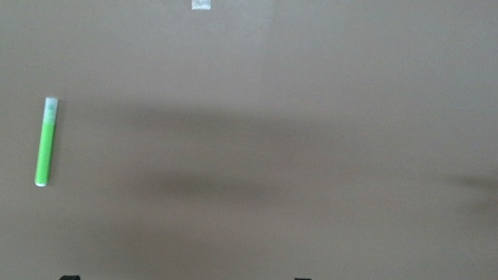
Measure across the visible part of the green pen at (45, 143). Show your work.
Physical size ≈ 13.2 cm
Edges: (40, 186), (51, 97)
Size in the image = √((51 − 40)² + (186 − 97)²) = 90 px
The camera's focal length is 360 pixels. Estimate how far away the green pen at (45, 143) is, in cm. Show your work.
Distance = focal length × physical size ÷ size in the image = 360 × 13.2 ÷ 90 = 52.8 cm
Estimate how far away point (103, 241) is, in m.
0.54
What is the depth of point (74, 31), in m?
0.47
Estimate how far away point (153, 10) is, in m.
0.46
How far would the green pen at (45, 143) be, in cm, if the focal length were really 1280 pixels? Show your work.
Distance = focal length × physical size ÷ size in the image = 1280 × 13.2 ÷ 90 = 187.7 cm
